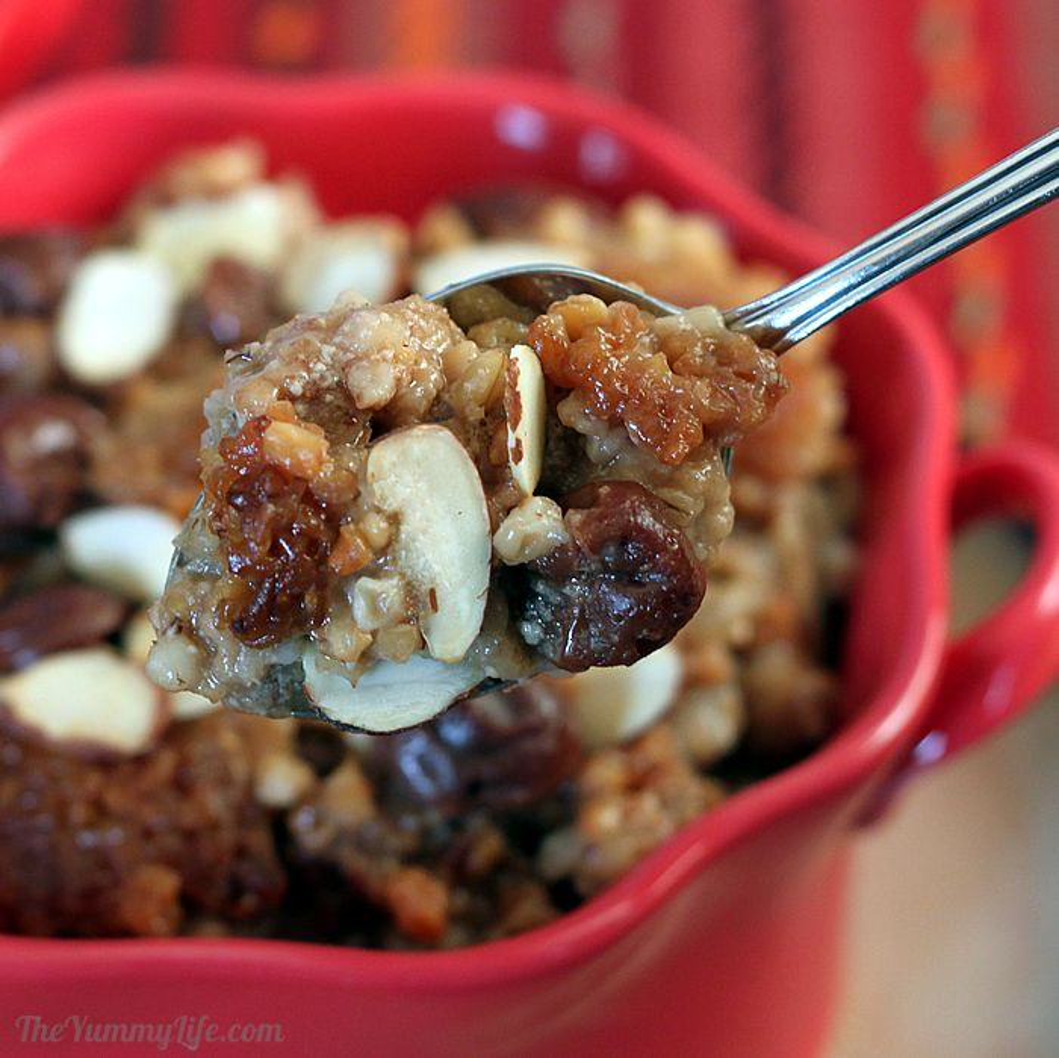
Tell me how long the nut piece at pixel (437, 532) is, end to end. Answer in cm. Leave out the unit.
2.1
